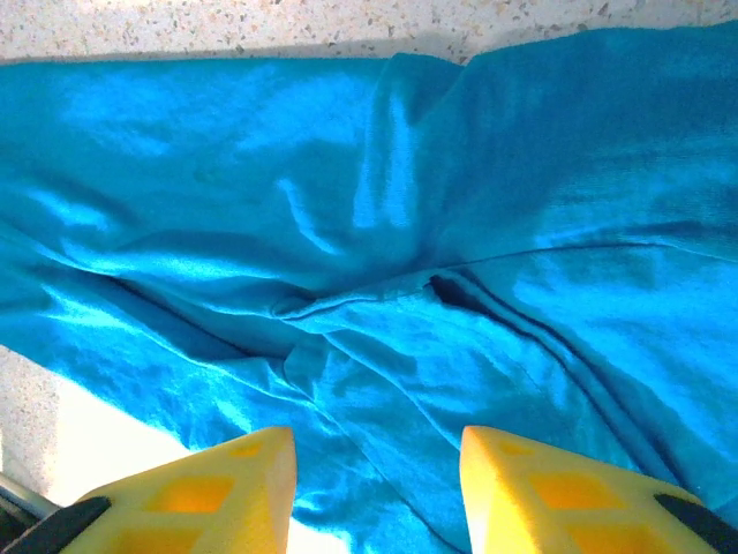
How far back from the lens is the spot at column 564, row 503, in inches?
Approx. 2.7 in.
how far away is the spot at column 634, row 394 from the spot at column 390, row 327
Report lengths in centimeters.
Approx. 8.3 cm.
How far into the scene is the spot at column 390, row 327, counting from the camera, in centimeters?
Approx. 16.2 cm.
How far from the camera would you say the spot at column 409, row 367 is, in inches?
Approx. 7.2 in.
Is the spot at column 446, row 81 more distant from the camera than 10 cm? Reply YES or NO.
YES.
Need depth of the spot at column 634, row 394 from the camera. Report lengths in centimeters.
Approx. 14.6 cm.
